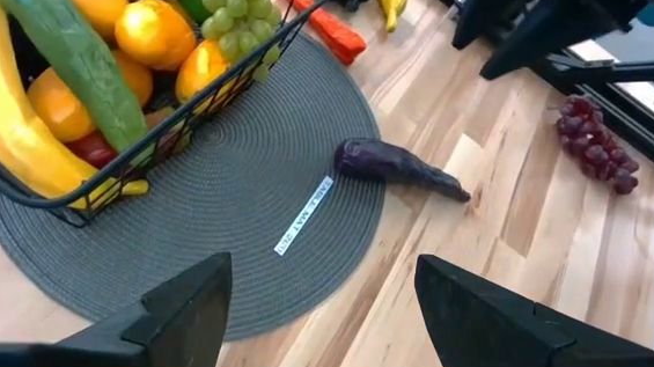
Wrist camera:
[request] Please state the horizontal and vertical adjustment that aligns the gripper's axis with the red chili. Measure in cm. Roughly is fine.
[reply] 3 right, then 10 up
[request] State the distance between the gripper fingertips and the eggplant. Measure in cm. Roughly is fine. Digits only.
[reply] 28
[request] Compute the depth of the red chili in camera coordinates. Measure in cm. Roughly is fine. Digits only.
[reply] 43
